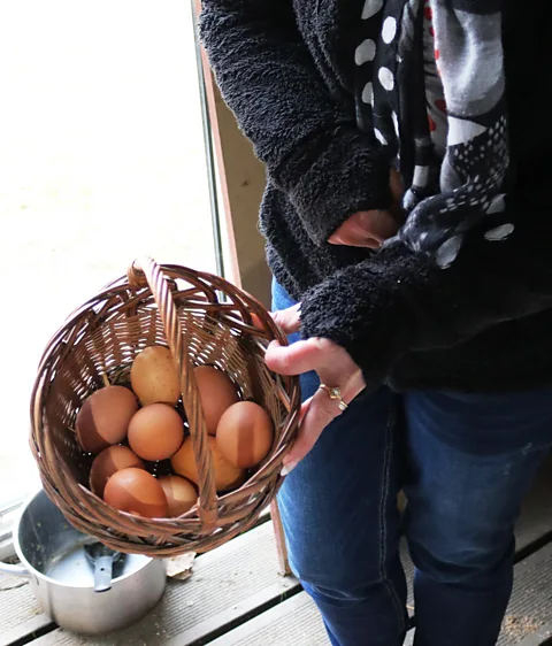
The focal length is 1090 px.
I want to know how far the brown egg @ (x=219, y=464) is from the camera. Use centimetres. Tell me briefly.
Maybe 83 centimetres.
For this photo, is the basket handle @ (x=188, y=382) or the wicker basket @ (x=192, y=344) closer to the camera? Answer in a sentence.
The basket handle is closest.
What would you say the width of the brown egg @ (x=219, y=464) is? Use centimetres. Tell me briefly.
Probably around 4 centimetres.
